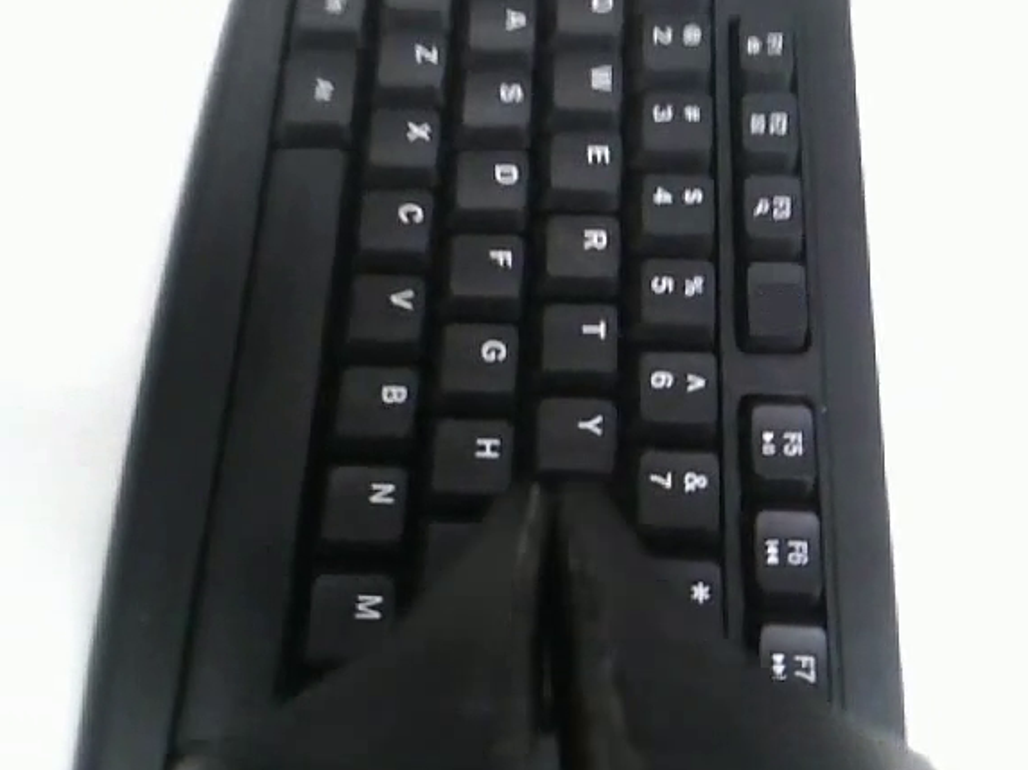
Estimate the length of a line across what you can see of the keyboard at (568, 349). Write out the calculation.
Physical size ~ 14.4 cm
Endpoints: (146, 382), (870, 326)
Apparent size = sqrt((870 - 146)**2 + (382 - 326)**2) = 726 px
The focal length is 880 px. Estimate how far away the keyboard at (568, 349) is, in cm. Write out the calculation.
Depth = focal length * physical size / apparent size = 880 * 14.4 / 726 = 17.5 cm
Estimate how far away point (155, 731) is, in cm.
15.3
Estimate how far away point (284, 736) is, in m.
0.06
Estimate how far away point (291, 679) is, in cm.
15.4
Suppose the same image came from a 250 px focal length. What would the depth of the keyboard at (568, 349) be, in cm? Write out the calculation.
Depth = focal length * physical size / apparent size = 250 * 14.4 / 726 = 5.0 cm
